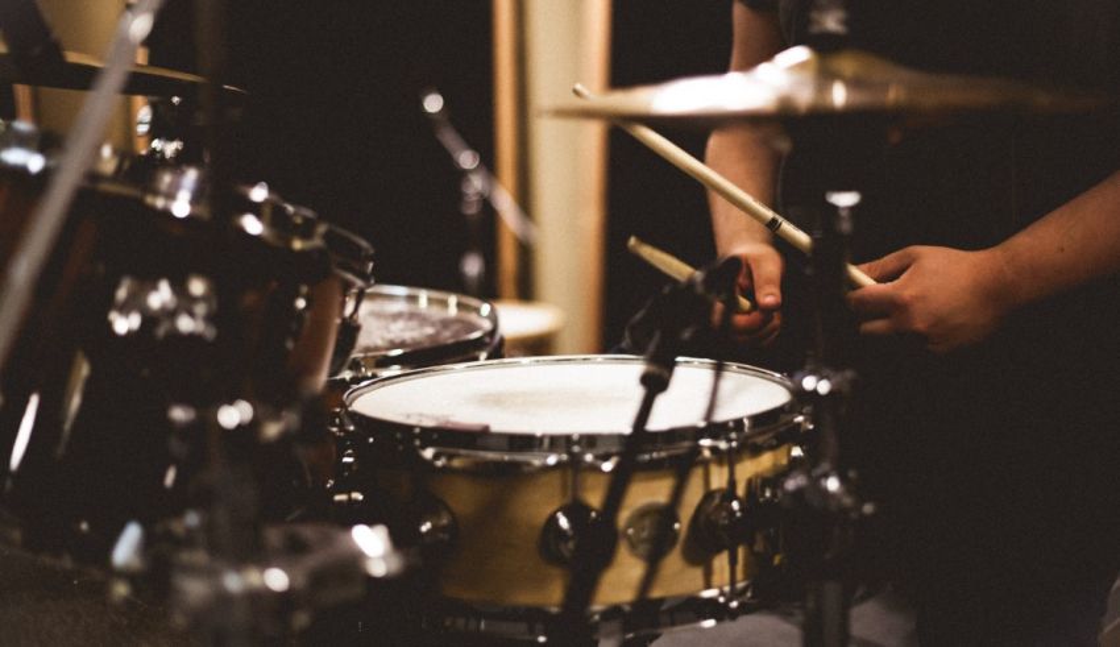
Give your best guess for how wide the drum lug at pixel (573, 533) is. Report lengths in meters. 0.047 meters
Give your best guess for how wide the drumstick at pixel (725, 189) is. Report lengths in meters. 0.016 meters
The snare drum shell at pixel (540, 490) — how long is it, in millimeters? 313 millimeters
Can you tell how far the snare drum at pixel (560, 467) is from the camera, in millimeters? 1167 millimeters
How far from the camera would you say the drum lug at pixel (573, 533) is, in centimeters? 116.7 centimeters
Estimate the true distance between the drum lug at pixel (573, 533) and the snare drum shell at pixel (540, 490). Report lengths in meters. 0.041 meters
